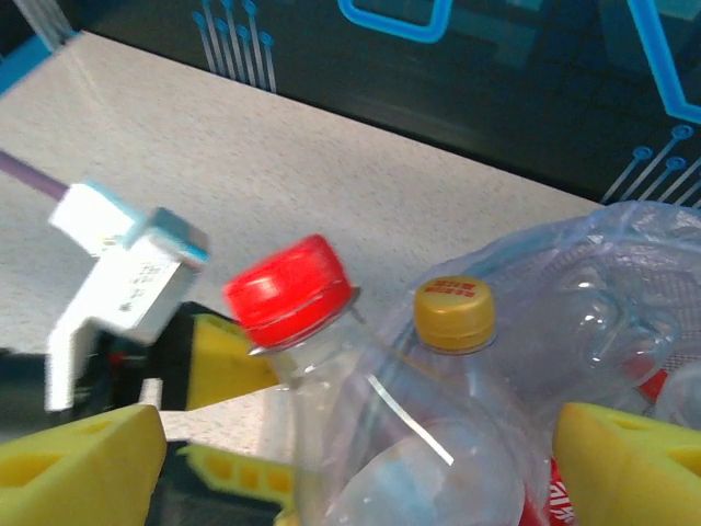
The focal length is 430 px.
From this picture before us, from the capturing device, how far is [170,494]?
12.6 centimetres

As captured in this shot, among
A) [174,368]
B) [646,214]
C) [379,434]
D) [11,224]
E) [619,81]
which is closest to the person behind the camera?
[379,434]

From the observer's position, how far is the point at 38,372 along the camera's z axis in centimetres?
16.7

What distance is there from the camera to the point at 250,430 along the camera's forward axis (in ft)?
1.388

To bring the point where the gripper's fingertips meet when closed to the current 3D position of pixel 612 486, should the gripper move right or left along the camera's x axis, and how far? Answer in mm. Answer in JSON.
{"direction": "right", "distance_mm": 44}

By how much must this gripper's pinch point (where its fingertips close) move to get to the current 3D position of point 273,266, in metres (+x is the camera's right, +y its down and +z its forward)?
(-0.020, -0.035, 0.011)

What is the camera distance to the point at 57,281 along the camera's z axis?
50.0 centimetres

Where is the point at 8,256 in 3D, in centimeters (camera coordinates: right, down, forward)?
(-41.7, -1.3, 51.4)

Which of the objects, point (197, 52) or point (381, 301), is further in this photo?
point (197, 52)

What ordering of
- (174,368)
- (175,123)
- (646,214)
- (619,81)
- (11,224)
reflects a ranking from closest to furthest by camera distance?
1. (646,214)
2. (174,368)
3. (619,81)
4. (11,224)
5. (175,123)

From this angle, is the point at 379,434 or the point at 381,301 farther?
the point at 381,301

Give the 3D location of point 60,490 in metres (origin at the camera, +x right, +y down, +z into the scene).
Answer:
(-0.043, 0.033, 0.062)

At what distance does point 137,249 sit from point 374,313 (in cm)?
35.7

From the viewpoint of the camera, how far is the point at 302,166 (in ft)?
1.929

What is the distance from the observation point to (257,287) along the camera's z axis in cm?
10.3

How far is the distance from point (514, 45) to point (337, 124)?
0.260m

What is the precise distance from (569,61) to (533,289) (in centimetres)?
36.0

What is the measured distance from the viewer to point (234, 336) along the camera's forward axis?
0.244 m

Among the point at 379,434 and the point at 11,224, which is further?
the point at 11,224

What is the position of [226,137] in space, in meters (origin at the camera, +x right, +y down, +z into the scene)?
(-0.180, -0.186, 0.612)

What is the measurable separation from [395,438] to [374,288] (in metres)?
0.384

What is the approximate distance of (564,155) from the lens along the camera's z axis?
537mm

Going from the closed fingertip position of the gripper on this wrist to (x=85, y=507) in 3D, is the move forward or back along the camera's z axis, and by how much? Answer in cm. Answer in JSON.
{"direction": "back", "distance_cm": 2.5}

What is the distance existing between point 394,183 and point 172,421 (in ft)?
1.267

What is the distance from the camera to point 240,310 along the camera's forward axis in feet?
0.345

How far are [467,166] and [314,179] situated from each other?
21.0 centimetres

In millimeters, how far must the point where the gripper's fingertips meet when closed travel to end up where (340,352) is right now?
24
